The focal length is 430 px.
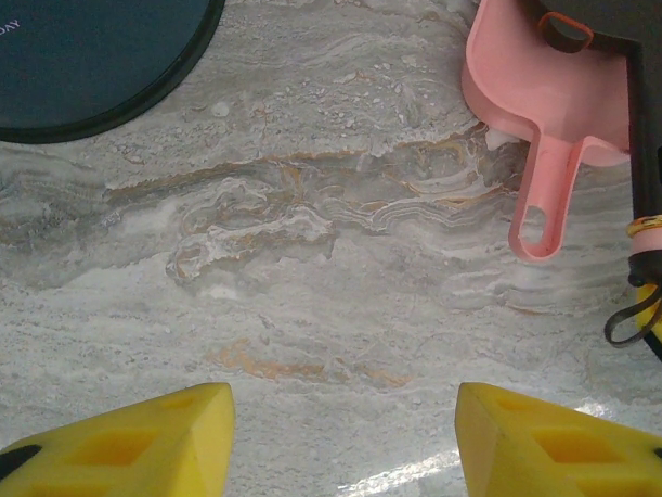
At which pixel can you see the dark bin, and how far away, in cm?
(85, 51), 25.5 cm

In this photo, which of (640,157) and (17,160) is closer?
(640,157)

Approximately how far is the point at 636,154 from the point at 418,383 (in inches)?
6.89

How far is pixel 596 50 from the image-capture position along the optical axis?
0.815 feet

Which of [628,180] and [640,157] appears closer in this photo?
[640,157]

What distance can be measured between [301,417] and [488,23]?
0.895 feet

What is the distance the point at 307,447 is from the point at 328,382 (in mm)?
40

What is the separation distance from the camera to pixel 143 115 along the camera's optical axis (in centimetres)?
27.0

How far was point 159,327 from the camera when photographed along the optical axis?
0.260 meters

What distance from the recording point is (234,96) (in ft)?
0.891

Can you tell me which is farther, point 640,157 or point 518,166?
point 518,166

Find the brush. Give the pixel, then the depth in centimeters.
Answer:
(650, 126), 21.8 centimeters

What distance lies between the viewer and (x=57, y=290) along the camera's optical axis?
0.261m

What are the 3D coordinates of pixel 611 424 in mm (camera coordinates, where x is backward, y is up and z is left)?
(-69, -29, -46)

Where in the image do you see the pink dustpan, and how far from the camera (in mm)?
(529, 116), 237 mm

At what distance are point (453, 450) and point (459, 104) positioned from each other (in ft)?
0.707

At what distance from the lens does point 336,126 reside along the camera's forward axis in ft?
0.886

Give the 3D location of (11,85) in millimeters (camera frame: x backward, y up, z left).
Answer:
(-253, 97, 190)

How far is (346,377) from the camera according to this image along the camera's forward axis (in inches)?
10.12

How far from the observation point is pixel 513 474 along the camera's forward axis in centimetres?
6.4
